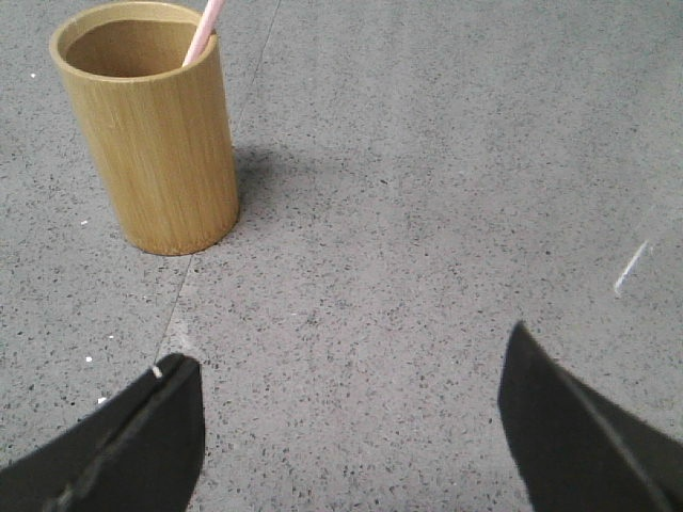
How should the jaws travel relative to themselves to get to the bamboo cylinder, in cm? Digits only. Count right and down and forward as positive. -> [-9.8, -3.8, 17.2]
